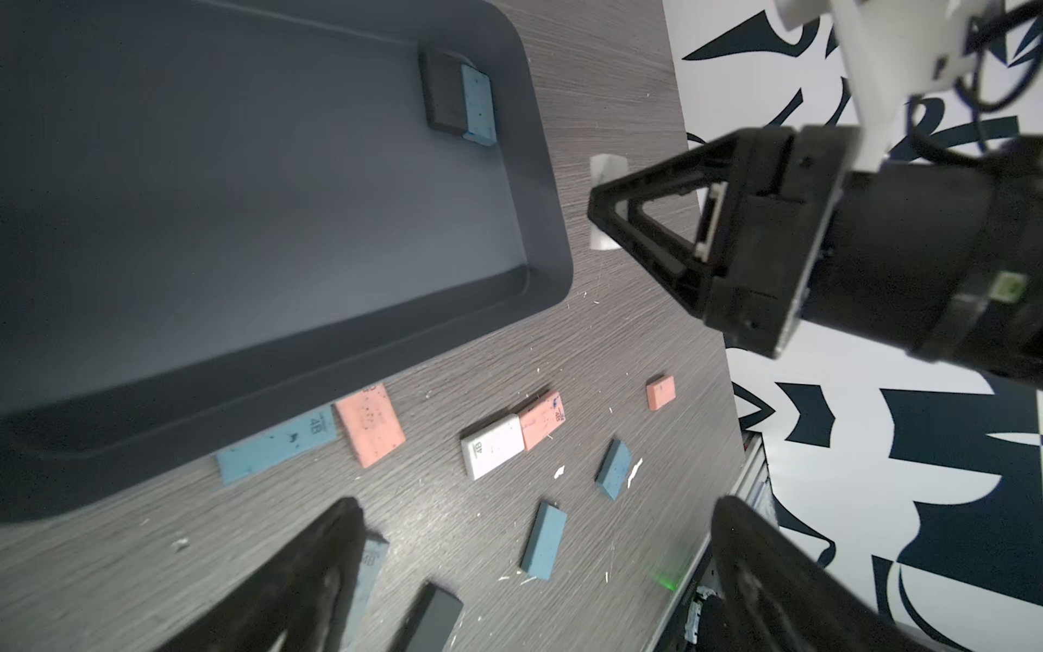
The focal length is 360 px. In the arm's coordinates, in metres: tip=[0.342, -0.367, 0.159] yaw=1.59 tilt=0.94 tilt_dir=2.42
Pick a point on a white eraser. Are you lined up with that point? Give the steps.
White eraser: at (490, 446)
Going straight down, the gripper lands at: (360, 451)
Error right in the image ≈ 0.084 m
Error up in the image ≈ -0.008 m
Image right, in the arm's axes = (cos(yaw), sin(yaw)) = (cos(1.59), sin(1.59)) = (-0.019, 1.000)
Image up, in the arm's axes = (-sin(yaw), cos(yaw)) = (-1.000, -0.019)
Move = error right × image right + error up × image up = 0.084 × (-0.019, 1.000) + (-0.008) × (-1.000, -0.019) = (0.006, 0.084) m
New position = tip + move = (0.342, -0.367) + (0.006, 0.084) = (0.348, -0.283) m
Distance to move = √(0.006² + 0.084²) = 0.084 m
Lined up (within 0.02 m)? 0.084 ≥ 0.02, so no
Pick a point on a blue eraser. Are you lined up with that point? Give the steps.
Blue eraser: at (541, 551)
Going straight down, the gripper lands at: (360, 451)
Error right in the image ≈ 0.134 m
Error up in the image ≈ -0.083 m
Image right, in the arm's axes = (cos(yaw), sin(yaw)) = (cos(1.59), sin(1.59)) = (-0.019, 1.000)
Image up, in the arm's axes = (-sin(yaw), cos(yaw)) = (-1.000, -0.019)
Move = error right × image right + error up × image up = 0.134 × (-0.019, 1.000) + (-0.083) × (-1.000, -0.019) = (0.080, 0.136) m
New position = tip + move = (0.342, -0.367) + (0.080, 0.136) = (0.422, -0.231) m
Distance to move = √(0.080² + 0.136²) = 0.158 m
Lined up (within 0.02 m)? 0.158 ≥ 0.02, so no
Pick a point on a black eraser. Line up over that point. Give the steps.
Black eraser: at (440, 66)
Going straight down, the gripper lands at: (360, 451)
Error right in the image ≈ 0.028 m
Error up in the image ≈ 0.220 m
Image right, in the arm's axes = (cos(yaw), sin(yaw)) = (cos(1.59), sin(1.59)) = (-0.019, 1.000)
Image up, in the arm's axes = (-sin(yaw), cos(yaw)) = (-1.000, -0.019)
Move = error right × image right + error up × image up = 0.028 × (-0.019, 1.000) + 0.220 × (-1.000, -0.019) = (-0.221, 0.024) m
New position = tip + move = (0.342, -0.367) + (-0.221, 0.024) = (0.121, -0.343) m
Distance to move = √((-0.221)² + 0.024²) = 0.222 m
Lined up before moving (within 0.02 m)? 0.222 ≥ 0.02, so no
